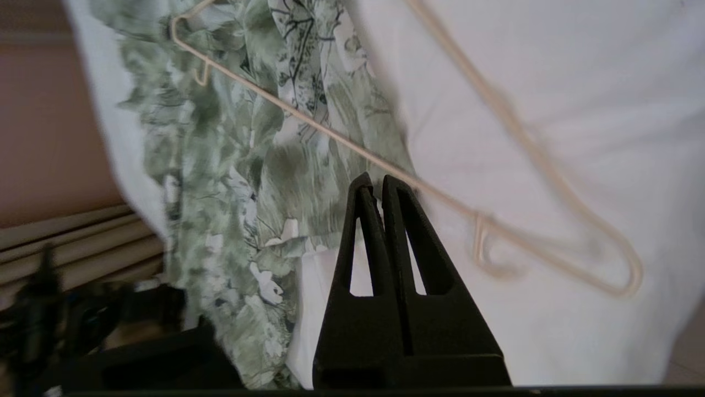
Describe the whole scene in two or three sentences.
A black two-fingered gripper points at a pale, beige hanger lying on a white surface. Beside and partly under the hanger is a green and white patterned fabric item that looks like a garment. Blurry dark equipment is visible at the lower left, with brownish surfaces in the background.
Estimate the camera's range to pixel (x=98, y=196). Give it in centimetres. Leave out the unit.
159.6
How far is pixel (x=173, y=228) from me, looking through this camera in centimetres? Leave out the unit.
52.1
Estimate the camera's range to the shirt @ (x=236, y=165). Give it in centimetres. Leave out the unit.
35.1
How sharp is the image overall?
Somewhat blurry and soft
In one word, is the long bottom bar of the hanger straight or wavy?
Straight
